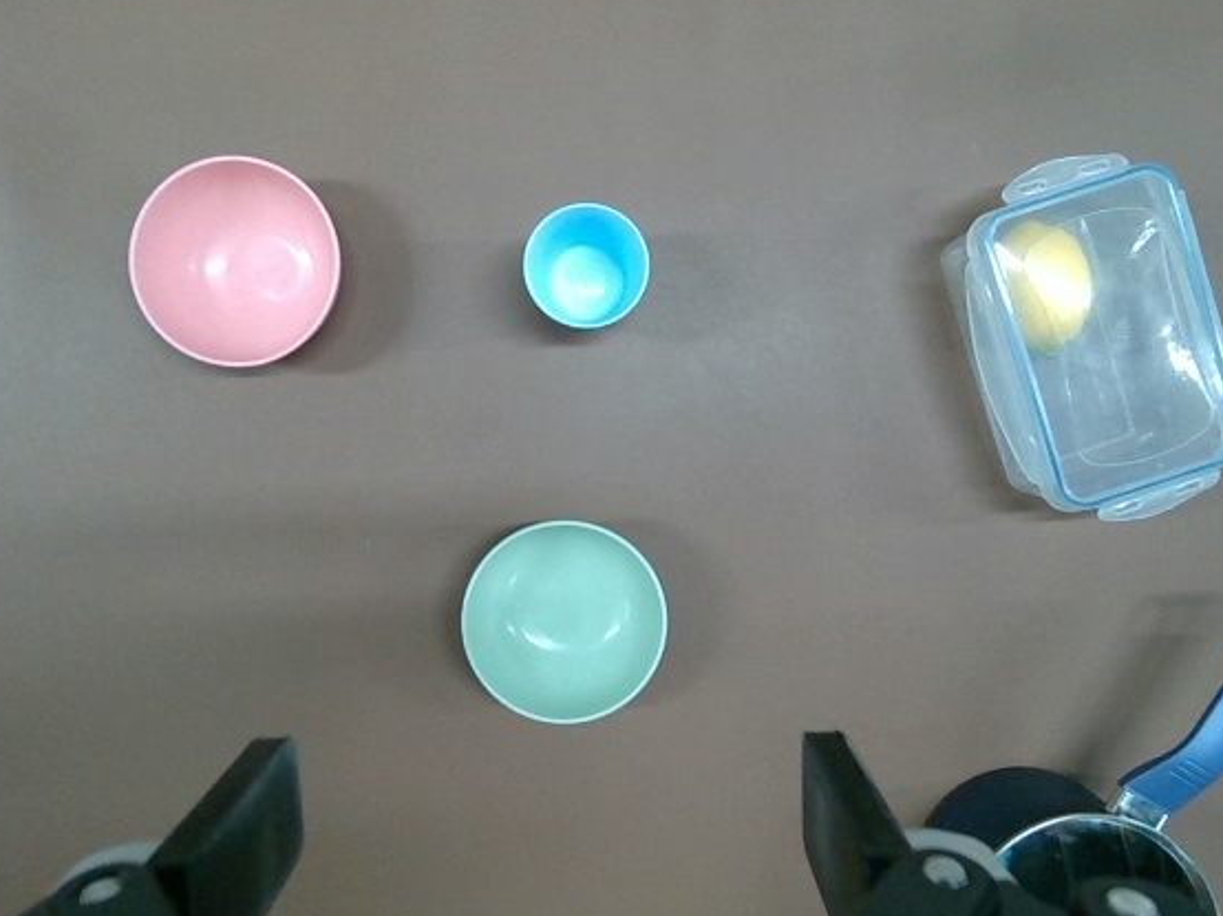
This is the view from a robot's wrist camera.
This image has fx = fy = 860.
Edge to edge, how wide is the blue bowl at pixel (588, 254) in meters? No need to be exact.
0.08m.
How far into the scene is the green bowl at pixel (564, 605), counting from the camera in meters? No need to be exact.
0.61m.
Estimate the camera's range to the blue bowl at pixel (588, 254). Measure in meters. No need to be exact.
0.59m.
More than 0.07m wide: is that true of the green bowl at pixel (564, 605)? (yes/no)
Yes.
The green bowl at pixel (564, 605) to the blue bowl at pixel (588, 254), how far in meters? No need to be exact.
0.25m.
